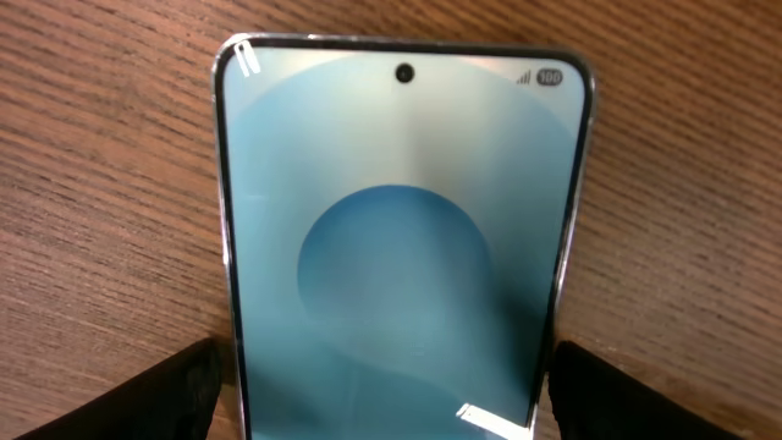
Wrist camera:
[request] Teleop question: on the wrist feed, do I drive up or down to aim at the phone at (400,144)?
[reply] up
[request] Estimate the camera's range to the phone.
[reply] 3.0 inches
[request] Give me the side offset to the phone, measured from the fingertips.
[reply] right by 0.1 inches
